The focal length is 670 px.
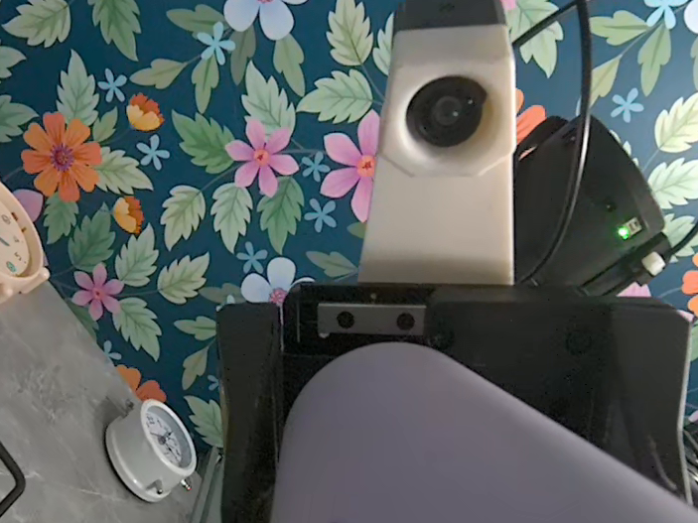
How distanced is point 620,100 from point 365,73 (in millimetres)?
249

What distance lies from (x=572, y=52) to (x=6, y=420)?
0.605 meters

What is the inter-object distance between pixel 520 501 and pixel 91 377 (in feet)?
2.057

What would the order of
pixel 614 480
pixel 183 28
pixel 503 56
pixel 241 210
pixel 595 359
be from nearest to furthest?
pixel 614 480
pixel 503 56
pixel 595 359
pixel 183 28
pixel 241 210

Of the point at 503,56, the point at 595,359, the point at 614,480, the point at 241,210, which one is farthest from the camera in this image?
the point at 241,210

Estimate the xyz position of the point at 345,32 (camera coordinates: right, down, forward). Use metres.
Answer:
(-0.011, -0.208, 0.685)

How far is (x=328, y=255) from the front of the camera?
2.434 feet

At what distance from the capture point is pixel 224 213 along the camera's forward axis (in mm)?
725

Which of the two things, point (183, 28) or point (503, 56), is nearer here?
point (503, 56)

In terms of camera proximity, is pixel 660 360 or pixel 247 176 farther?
pixel 247 176

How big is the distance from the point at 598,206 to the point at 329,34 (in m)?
0.455

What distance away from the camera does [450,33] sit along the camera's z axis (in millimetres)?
188

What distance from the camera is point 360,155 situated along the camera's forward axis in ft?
2.353

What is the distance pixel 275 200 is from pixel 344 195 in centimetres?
7.4

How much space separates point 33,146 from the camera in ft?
2.283

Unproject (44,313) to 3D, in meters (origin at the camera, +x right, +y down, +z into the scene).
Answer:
(-0.303, 0.048, 0.618)

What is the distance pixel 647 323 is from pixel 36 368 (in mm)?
520

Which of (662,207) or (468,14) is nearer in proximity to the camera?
(468,14)

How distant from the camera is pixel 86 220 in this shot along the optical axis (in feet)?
2.362

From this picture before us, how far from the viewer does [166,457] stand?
23.28 inches

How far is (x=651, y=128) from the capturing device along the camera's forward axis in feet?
2.359

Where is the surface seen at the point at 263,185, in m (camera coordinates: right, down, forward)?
(-0.098, -0.074, 0.720)

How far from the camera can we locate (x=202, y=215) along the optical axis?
2.379ft
